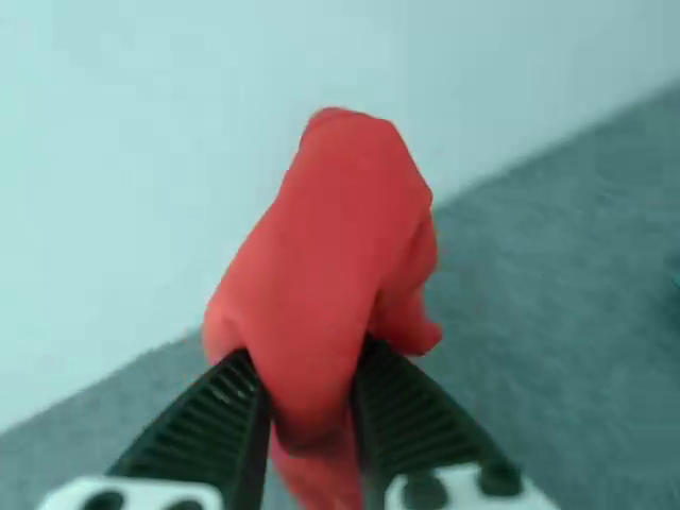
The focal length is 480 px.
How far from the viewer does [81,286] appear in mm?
477

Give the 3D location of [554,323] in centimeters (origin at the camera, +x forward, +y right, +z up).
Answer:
(43.4, 19.5, -6.1)

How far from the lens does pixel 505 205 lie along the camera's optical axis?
547 millimetres

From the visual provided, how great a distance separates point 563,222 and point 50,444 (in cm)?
57.3

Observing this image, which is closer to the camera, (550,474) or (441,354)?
(550,474)

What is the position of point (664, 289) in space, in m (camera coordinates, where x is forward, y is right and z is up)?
(0.430, 0.292, -0.030)

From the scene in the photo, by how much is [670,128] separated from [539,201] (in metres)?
0.190

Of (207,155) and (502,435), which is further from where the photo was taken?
(207,155)

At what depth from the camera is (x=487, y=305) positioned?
46.3 centimetres

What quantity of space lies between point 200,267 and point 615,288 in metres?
0.403

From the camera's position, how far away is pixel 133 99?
0.406 m

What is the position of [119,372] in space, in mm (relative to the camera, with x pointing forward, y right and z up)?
(514, -233, -125)

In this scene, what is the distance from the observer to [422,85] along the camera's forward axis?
1.547ft

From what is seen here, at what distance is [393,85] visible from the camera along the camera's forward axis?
46.1 centimetres

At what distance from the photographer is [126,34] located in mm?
382

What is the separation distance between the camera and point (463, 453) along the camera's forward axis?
8.4 centimetres

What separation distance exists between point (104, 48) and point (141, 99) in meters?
0.045

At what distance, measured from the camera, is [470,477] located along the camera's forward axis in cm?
7.7

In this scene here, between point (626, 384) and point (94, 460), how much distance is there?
1.561 feet

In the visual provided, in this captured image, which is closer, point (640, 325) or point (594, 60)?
point (640, 325)

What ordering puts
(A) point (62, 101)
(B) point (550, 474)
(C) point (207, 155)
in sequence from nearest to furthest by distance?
(B) point (550, 474) < (A) point (62, 101) < (C) point (207, 155)

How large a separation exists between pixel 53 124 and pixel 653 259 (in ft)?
1.793

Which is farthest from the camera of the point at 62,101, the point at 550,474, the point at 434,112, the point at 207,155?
the point at 434,112
